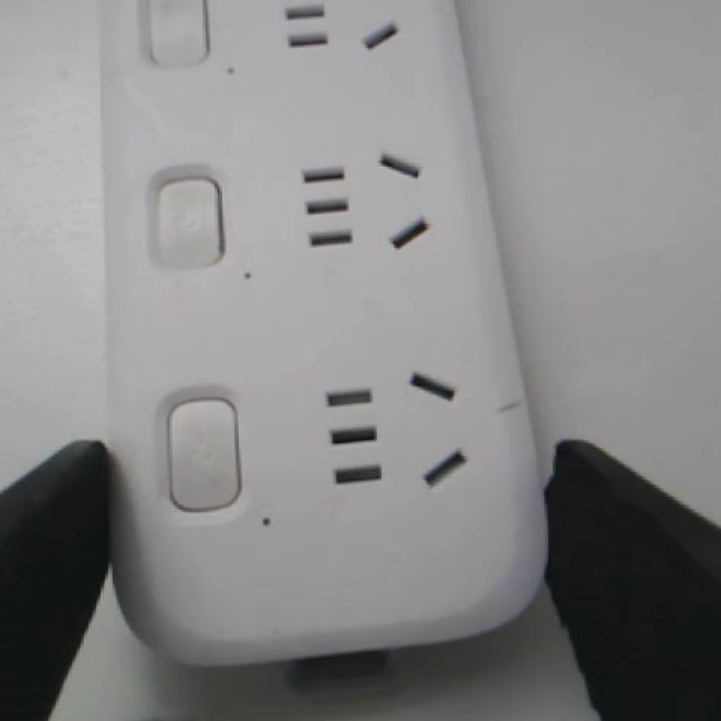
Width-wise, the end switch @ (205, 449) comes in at 0.4 inches.
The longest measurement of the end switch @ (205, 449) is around 0.7 inches.
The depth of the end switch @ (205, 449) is 4.5 inches.
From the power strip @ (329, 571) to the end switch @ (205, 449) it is 1.0 inches.
